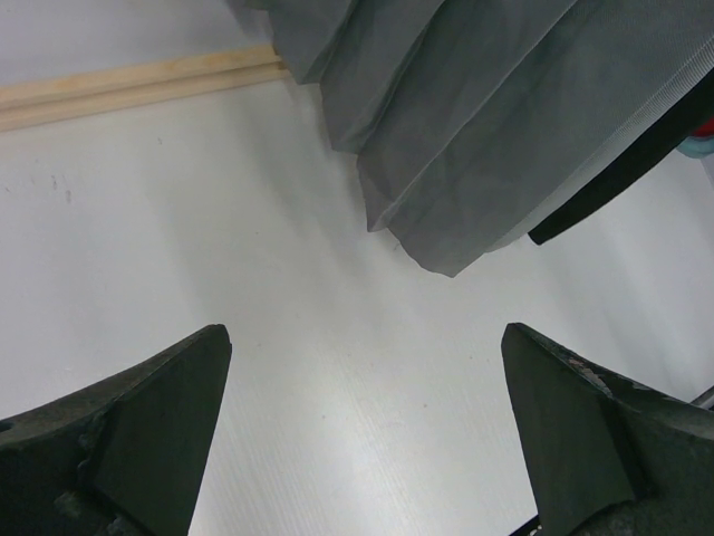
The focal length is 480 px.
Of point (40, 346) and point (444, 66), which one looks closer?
point (444, 66)

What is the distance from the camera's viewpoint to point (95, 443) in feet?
0.251

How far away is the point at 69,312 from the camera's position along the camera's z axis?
0.392 metres

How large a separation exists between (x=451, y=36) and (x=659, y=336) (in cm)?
49.6

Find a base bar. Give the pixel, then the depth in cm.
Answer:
(80, 95), 41.5 cm

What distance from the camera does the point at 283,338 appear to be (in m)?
0.440

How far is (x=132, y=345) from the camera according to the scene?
1.315ft

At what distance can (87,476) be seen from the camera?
75 mm

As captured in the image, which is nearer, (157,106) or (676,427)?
(676,427)

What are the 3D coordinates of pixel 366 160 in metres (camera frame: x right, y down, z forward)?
(0.008, -0.090, 0.402)

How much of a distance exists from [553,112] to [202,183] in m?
0.315

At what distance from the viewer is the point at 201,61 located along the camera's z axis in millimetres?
440

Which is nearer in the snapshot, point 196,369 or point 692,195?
point 196,369

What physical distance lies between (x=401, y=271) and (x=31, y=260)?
32.2 centimetres

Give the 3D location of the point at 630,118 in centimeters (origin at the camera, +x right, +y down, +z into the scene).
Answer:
(12.8, -6.9, 21.9)

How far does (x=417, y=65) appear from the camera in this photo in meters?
0.308

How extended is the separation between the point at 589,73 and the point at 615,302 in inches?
16.55

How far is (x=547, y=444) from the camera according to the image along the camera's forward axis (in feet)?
0.357
